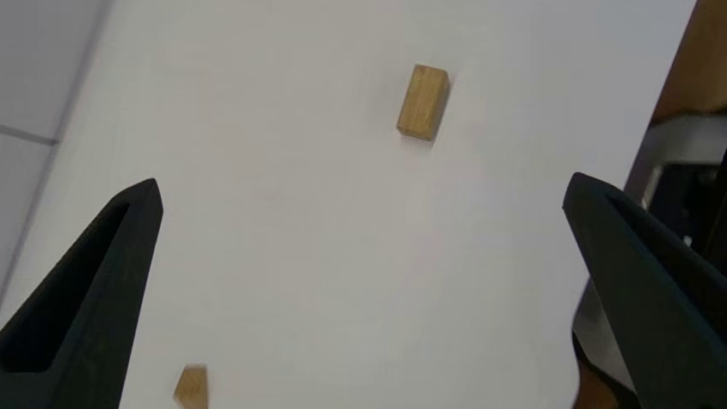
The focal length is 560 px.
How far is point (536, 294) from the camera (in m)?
0.485
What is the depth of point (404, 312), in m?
0.515
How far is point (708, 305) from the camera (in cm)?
8.7
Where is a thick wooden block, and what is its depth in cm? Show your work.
Pixel: (427, 93)
Edges: (414, 136), (435, 68)
Size in the image = sqrt((435 - 414)^2 + (136 - 68)^2) = 71 px
Actual size ≈ 6.2 cm
Depth = focal length * actual size / size in the image = 560 * 6.2 / 71 = 48.9 cm
